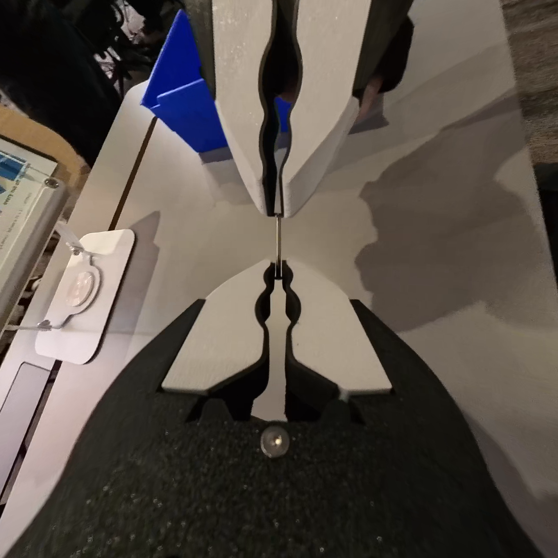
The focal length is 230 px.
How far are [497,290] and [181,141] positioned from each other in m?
0.519

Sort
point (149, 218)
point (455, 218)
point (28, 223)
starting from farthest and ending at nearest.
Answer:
1. point (149, 218)
2. point (28, 223)
3. point (455, 218)

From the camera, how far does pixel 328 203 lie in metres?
0.280

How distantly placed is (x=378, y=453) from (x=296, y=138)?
0.360 feet

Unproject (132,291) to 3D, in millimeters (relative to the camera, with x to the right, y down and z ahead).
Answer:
(-226, 19, 360)

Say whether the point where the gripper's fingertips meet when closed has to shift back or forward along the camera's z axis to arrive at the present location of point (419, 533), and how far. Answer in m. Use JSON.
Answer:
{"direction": "back", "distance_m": 0.105}

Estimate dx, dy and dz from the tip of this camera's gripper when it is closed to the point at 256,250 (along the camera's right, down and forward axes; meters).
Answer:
(-0.027, -0.026, 0.154)

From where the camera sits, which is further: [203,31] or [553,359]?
[553,359]

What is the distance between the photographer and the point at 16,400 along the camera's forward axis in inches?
14.90

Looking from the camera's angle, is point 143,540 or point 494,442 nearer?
point 143,540

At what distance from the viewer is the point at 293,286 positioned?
0.103m

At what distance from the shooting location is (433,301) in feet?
0.677

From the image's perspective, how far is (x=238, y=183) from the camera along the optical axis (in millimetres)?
350

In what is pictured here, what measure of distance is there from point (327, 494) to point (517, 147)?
32.5cm

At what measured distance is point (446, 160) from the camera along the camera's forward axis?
0.796ft

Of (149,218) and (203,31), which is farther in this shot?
(149,218)

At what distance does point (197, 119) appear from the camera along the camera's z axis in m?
0.336

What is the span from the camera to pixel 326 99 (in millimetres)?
93

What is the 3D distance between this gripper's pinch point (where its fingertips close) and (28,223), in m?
0.301

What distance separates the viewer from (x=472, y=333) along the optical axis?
0.619 feet

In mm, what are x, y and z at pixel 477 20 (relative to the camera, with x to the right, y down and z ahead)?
(240, -313, 283)

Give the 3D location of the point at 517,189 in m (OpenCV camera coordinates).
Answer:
(0.214, -0.081, 0.210)

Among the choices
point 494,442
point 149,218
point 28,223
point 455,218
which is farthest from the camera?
point 149,218

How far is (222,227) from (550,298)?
337 millimetres

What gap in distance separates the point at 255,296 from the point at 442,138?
0.951 ft

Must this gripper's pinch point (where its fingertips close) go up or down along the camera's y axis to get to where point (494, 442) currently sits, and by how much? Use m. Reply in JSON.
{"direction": "down", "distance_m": 0.124}

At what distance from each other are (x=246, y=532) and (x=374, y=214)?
266 mm
